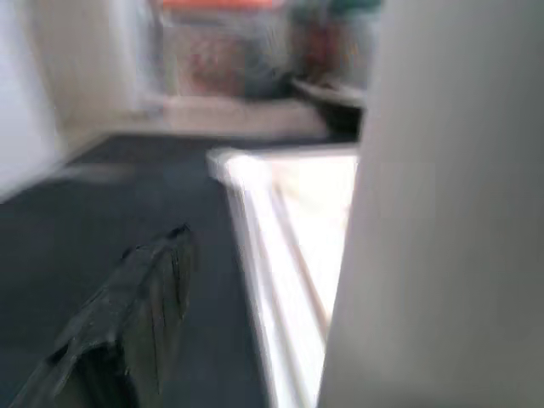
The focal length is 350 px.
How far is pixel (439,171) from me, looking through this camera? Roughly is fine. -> 0.04 m.
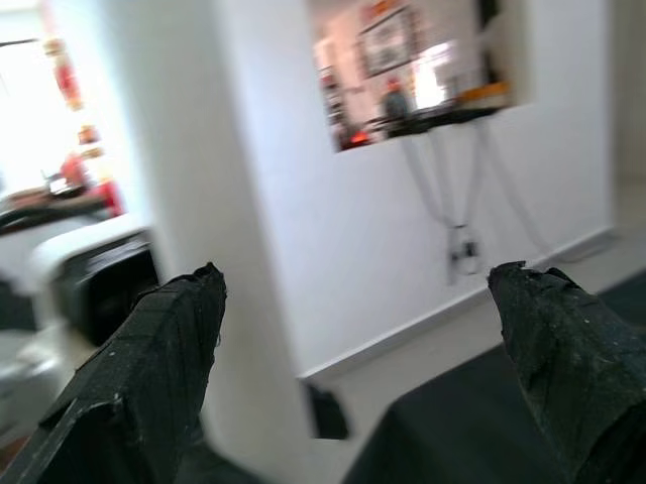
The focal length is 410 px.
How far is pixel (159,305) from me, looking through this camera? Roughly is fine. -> 0.08 m.
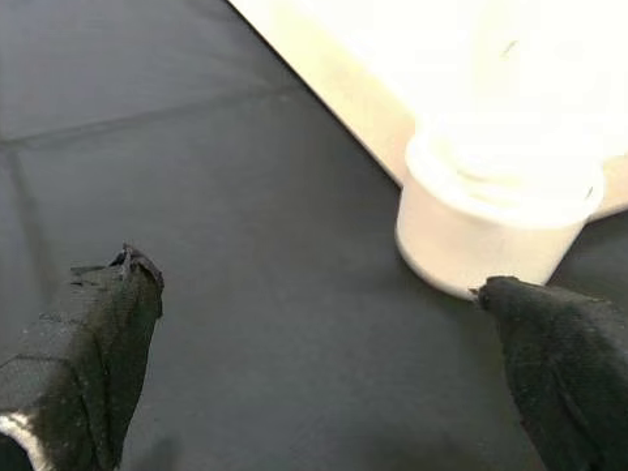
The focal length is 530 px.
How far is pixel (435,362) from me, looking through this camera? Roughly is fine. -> 0.18 m.
